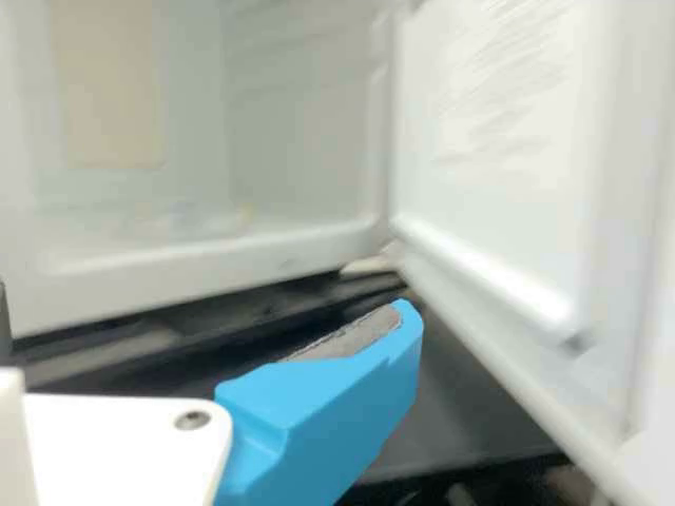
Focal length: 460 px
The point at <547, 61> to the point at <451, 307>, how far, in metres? Close to 0.152 m.
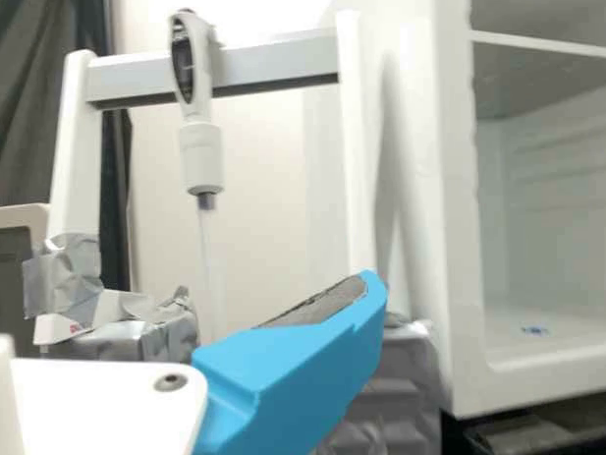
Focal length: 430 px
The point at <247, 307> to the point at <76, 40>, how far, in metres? Close to 0.721 m.
